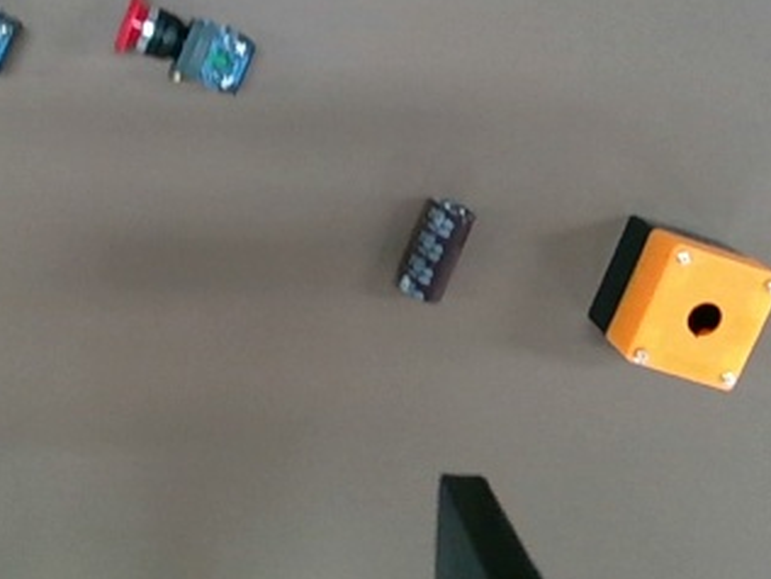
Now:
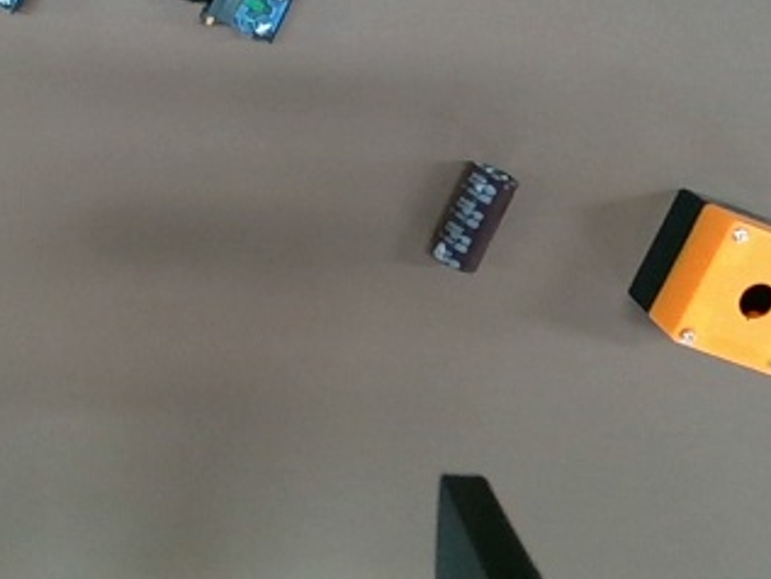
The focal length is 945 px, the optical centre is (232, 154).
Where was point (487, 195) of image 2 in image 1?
[446, 229]
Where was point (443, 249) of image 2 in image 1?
[408, 281]
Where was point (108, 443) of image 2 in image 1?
[99, 480]
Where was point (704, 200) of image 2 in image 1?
[652, 226]
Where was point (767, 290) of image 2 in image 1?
[713, 309]
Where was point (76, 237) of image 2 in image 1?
[61, 283]
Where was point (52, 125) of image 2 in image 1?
[34, 179]
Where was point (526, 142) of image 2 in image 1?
[481, 177]
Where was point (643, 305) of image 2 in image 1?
[601, 327]
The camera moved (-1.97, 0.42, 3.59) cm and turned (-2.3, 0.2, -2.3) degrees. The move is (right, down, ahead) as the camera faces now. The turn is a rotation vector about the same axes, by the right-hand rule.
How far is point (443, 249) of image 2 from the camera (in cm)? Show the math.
In image 1: (408, 281)
Lens distortion: small
Without the rotation = (408, 281) rotated by (2.3, -0.2, 2.3) degrees = (399, 249)
Disparity in x = 399 - 443 = -44 px
Pixels from centre = 399 - 232 = 167 px
Depth = (focal length * move right - pixels from centre * move ahead) / disparity = (945 * (-1.97) - 167 * 3.59) / (-44) = (-1861.65 - 599.53) / (-44) = -2461.18 / (-44) = 55.9 cm
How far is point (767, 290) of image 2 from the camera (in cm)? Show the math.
In image 1: (713, 309)
Lens distortion: small
Without the rotation = (713, 309) rotated by (2.3, -0.2, 2.3) degrees = (700, 289)
Disparity in x = 700 - 767 = -67 px
Pixels from centre = 700 - 232 = 468 px
Depth = (focal length * move right - pixels from centre * move ahead) / disparity = (945 * (-1.97) - 468 * 3.59) / (-67) = (-1861.65 - 1680.12) / (-67) = -3541.77 / (-67) = 52.9 cm
